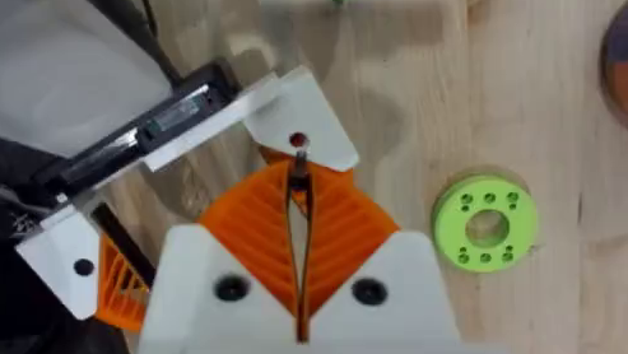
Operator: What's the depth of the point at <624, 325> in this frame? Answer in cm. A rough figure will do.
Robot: 48 centimetres
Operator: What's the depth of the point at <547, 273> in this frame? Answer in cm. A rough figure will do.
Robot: 46 centimetres
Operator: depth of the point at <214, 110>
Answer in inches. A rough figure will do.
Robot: 8 inches
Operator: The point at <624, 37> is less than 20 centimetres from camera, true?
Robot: no
